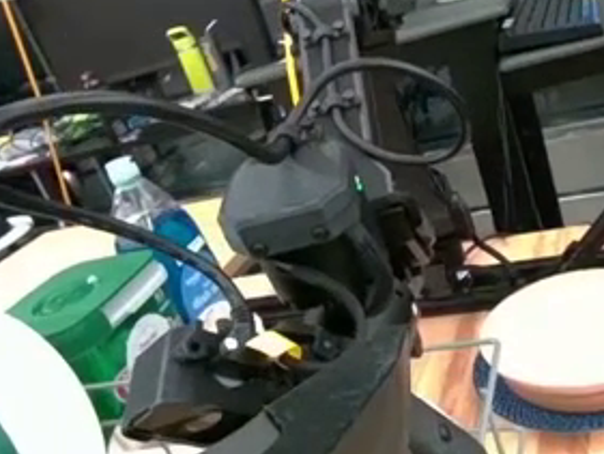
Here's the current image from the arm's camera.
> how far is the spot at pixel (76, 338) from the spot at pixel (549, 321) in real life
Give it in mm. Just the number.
434
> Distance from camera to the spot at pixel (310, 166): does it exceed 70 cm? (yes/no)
No.
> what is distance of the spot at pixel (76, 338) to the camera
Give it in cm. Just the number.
66.4
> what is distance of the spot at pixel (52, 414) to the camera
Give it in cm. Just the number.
52.5
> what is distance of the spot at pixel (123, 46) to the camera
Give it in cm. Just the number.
337.5
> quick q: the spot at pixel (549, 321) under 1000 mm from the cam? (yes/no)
Yes.
